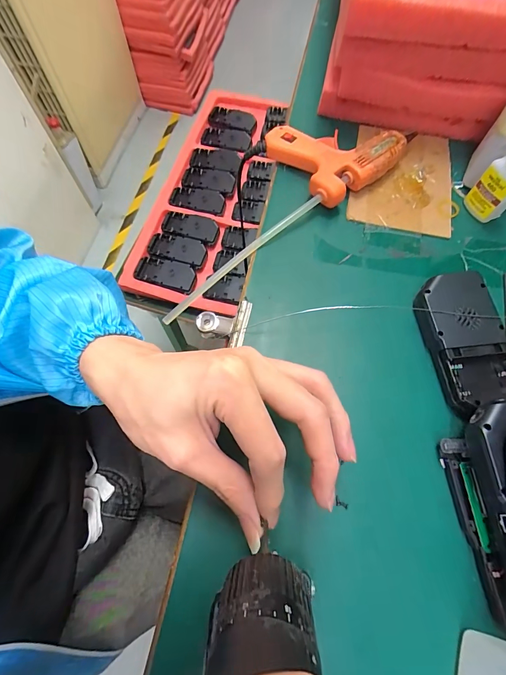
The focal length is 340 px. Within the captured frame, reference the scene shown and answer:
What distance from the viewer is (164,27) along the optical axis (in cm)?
121.4

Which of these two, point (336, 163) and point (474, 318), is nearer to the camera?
point (474, 318)

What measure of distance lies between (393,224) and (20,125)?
0.976m

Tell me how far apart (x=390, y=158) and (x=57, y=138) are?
1.060 meters

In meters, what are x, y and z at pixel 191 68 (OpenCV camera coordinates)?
(-0.249, -1.090, 1.375)

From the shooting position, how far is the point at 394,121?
14.98 inches

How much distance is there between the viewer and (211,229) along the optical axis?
2.227 feet

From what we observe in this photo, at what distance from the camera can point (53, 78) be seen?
993mm

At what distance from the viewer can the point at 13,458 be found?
0.300 metres

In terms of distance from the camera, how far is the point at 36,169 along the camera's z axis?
3.123 feet

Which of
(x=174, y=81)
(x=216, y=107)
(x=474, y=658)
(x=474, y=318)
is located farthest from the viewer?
(x=174, y=81)

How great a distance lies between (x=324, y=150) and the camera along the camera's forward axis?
13.53 inches

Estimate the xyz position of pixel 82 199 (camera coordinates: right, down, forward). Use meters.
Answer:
(-0.572, -0.462, 1.140)

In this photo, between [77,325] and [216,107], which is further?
[216,107]

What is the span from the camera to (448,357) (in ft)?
0.874

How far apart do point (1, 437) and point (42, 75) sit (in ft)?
3.826

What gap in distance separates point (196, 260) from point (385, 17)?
1.429 feet

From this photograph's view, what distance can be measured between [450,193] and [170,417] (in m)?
0.353

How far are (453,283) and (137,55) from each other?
1639 mm

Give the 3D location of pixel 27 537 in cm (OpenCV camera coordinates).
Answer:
(-20.3, 18.0, 30.6)

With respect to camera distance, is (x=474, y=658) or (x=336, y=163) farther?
(x=336, y=163)

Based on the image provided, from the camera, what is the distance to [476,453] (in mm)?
234

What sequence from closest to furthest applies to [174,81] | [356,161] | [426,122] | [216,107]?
1. [356,161]
2. [426,122]
3. [216,107]
4. [174,81]
